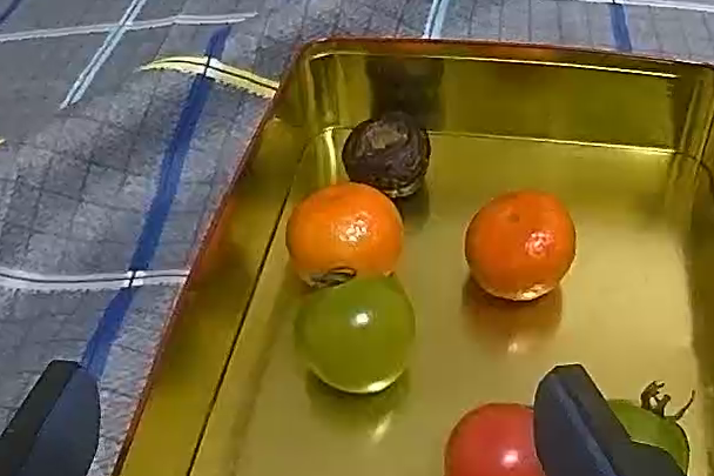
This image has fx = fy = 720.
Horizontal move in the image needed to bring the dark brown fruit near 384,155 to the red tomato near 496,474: right.
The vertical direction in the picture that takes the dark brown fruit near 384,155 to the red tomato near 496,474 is down.
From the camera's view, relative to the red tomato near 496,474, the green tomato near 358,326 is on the left.
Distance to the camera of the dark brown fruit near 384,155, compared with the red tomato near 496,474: farther.
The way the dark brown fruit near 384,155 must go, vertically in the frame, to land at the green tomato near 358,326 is down.
